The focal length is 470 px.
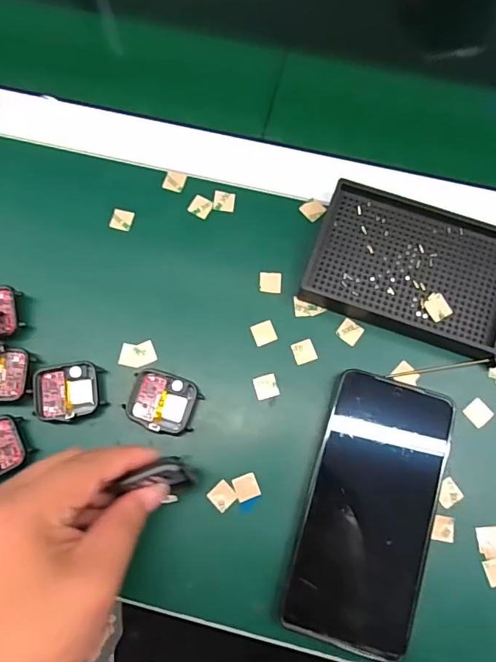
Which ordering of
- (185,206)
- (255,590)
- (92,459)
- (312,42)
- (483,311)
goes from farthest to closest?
1. (312,42)
2. (185,206)
3. (483,311)
4. (255,590)
5. (92,459)

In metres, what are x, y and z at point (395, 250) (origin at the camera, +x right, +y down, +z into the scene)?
(0.105, -0.057, 0.337)

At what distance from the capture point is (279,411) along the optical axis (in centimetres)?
32.2

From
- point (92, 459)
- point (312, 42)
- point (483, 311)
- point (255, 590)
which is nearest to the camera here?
point (92, 459)

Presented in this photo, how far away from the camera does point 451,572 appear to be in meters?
0.294

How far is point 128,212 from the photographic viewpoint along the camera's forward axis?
0.360m

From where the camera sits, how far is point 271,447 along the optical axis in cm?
31.6

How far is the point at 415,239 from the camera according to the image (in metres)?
0.338

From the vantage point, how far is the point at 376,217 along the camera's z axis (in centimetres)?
34.3

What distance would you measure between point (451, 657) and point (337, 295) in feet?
0.757

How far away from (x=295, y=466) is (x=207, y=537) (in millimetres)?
73

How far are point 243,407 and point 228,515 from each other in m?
0.071

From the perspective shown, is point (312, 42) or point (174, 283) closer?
point (174, 283)

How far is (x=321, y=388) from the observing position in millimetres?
325

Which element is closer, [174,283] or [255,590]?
[255,590]

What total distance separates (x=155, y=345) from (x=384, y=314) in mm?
162

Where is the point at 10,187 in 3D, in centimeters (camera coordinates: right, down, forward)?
(-18.6, -11.2, 36.7)

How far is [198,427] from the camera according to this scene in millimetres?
321

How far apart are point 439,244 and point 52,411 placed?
29.3 centimetres

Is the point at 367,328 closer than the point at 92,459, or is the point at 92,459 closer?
the point at 92,459

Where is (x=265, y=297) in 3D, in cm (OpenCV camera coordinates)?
(1.3, -2.5, 34.3)

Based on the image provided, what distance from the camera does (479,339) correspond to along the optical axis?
32.0 centimetres
